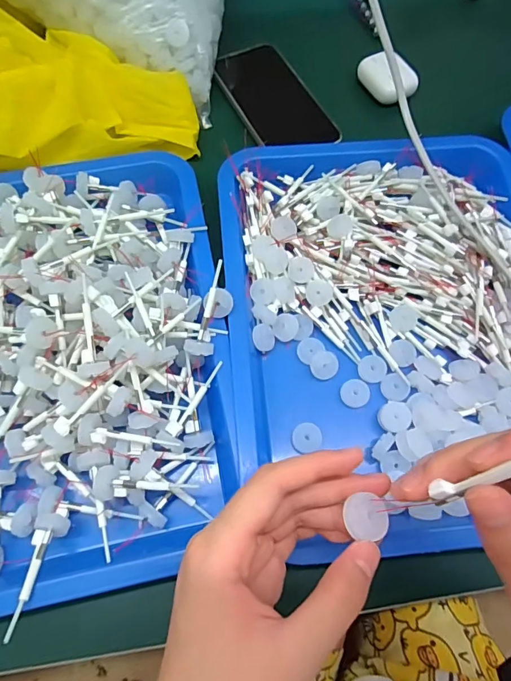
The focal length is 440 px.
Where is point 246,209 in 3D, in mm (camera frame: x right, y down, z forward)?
(-7, -109, 363)

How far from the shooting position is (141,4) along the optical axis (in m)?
0.378

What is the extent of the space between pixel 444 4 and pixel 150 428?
0.611 metres

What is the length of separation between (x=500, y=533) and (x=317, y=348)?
0.652 feet

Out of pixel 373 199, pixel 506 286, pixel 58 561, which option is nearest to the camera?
pixel 58 561

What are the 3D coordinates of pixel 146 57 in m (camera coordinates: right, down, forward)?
(-0.102, -0.265, 0.409)

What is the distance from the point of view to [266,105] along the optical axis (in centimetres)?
60.1

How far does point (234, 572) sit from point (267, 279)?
22.3 centimetres

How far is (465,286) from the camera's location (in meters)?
0.346

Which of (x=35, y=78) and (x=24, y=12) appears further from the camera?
(x=24, y=12)

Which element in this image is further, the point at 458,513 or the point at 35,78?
the point at 35,78

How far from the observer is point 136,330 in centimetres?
30.9

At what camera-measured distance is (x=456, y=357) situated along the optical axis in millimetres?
340

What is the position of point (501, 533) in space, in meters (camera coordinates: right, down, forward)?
(0.087, 0.068, 0.155)

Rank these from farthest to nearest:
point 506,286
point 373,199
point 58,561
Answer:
point 373,199
point 506,286
point 58,561

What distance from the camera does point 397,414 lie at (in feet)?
1.028

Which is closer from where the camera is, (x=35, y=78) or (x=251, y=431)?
(x=251, y=431)

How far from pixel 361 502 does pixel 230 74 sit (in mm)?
579

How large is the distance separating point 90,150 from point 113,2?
123 millimetres

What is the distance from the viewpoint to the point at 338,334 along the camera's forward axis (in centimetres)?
34.6

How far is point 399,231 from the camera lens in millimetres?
365

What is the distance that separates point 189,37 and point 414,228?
0.269 meters

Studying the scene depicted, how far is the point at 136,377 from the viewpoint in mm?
296
